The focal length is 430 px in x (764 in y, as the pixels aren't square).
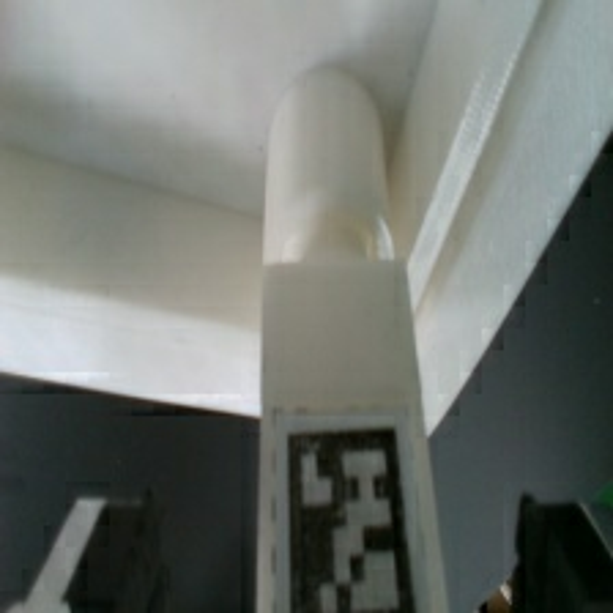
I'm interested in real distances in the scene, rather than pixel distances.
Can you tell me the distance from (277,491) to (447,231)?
0.181ft

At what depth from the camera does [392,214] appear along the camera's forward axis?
0.406 ft

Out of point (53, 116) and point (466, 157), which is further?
point (53, 116)

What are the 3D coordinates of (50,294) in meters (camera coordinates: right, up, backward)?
(-0.067, 0.001, -0.111)

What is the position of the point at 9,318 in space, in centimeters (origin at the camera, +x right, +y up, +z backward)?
(-8.0, -0.3, -11.5)

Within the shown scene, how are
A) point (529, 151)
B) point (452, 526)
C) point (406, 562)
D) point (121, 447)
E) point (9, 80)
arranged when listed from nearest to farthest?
point (406, 562) < point (529, 151) < point (9, 80) < point (121, 447) < point (452, 526)

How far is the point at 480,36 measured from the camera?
0.284 feet

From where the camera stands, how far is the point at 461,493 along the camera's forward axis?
23.5cm

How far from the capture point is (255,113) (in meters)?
0.119

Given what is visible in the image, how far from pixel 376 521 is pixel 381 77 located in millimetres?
69

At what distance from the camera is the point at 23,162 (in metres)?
0.122

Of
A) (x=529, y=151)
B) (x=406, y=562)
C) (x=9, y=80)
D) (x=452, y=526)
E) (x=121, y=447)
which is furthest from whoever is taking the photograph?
(x=452, y=526)

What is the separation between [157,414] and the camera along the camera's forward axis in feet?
0.626

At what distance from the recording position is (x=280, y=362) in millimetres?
84

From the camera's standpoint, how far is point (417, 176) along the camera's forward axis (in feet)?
0.360

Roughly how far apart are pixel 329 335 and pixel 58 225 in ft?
0.261

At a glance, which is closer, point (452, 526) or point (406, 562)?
point (406, 562)

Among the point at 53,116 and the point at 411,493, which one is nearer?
the point at 411,493

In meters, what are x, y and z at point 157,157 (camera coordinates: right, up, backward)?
(-0.044, 0.023, -0.125)

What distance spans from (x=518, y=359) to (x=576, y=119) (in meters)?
0.102

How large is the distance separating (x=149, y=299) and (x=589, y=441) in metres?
0.209

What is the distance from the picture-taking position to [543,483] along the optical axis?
232 millimetres

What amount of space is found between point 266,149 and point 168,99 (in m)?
0.027
